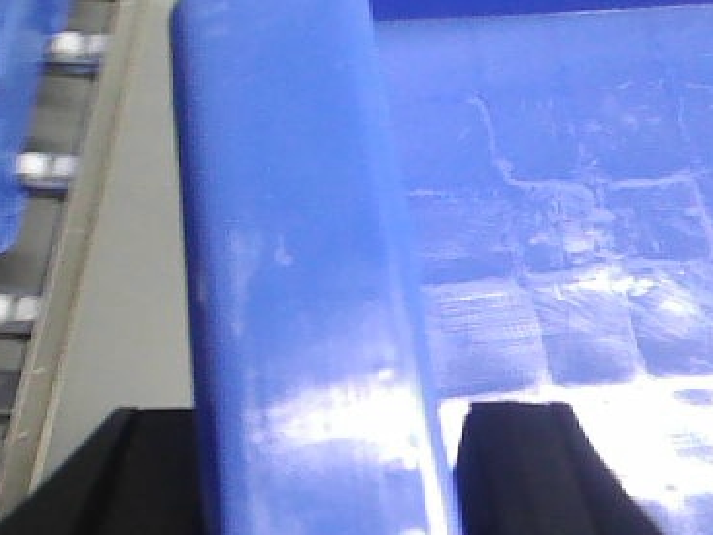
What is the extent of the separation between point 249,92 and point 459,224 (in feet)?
0.664

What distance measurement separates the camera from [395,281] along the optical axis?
88 millimetres

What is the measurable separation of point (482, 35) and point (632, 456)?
0.455 ft

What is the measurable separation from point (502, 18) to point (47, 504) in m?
0.263

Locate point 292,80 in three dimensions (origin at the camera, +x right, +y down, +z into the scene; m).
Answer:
(-0.007, -0.019, 0.097)

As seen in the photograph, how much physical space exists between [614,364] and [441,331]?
0.167 ft

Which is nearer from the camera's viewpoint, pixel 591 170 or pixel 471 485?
pixel 471 485

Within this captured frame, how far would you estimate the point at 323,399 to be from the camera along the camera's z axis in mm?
82

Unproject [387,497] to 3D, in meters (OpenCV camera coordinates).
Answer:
(0.002, 0.018, 0.079)

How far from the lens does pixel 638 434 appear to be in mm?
281

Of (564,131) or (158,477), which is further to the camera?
(564,131)

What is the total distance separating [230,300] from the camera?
86 millimetres

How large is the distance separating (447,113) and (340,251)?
22.2 cm

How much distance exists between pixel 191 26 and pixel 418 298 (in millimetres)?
38

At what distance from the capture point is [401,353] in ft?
0.279

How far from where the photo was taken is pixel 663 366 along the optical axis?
28.3cm

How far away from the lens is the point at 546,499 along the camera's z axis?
0.288 ft

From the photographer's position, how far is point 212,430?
0.270 feet

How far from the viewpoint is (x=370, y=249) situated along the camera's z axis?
8.9 cm

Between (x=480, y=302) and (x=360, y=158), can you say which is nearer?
(x=360, y=158)

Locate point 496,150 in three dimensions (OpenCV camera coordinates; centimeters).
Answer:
(4.4, -3.6, 29.9)
